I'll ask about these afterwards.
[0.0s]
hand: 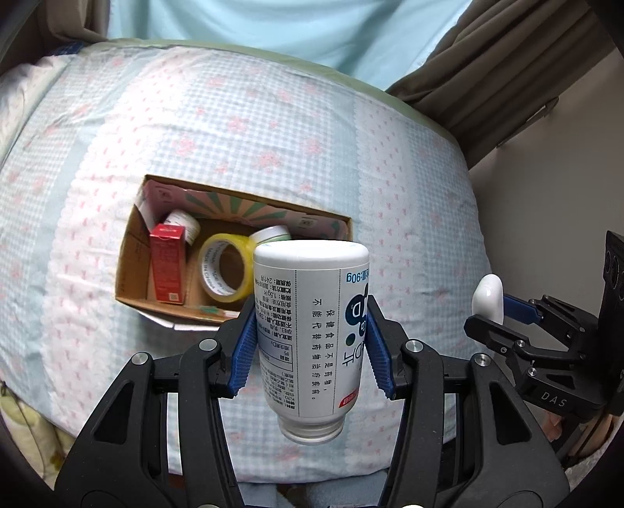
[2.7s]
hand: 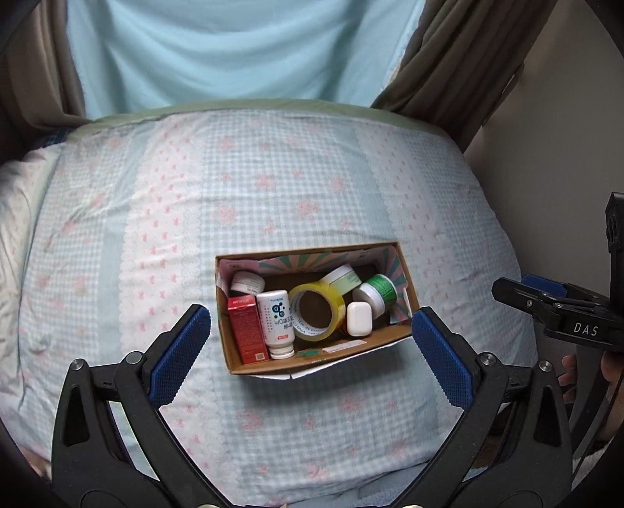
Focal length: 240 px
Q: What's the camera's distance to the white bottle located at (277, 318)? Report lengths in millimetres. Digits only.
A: 343
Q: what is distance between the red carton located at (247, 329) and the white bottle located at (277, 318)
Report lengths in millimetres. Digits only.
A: 49
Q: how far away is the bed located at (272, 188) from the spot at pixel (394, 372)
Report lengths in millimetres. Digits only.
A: 466
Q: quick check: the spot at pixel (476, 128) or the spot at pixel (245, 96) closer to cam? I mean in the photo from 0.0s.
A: spot at pixel (245, 96)
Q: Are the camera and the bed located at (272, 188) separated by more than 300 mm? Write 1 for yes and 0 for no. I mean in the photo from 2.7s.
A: 1
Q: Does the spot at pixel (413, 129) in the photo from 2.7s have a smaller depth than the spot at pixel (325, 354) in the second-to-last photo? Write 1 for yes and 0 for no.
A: 0
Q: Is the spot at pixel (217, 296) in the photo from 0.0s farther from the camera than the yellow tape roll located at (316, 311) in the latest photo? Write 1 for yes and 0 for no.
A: 0
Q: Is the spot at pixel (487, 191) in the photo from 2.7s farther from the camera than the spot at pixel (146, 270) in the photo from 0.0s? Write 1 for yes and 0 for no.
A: 1
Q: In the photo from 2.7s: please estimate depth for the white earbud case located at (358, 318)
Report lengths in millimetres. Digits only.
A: 382
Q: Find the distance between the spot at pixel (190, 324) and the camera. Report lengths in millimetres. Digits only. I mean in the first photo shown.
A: 247
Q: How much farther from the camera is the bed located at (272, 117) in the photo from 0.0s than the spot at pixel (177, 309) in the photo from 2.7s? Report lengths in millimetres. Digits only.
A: 110
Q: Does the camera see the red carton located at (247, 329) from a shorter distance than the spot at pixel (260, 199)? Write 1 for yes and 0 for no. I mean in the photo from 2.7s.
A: 1
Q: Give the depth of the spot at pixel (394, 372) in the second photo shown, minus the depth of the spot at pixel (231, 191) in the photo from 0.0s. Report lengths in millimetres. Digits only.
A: 93
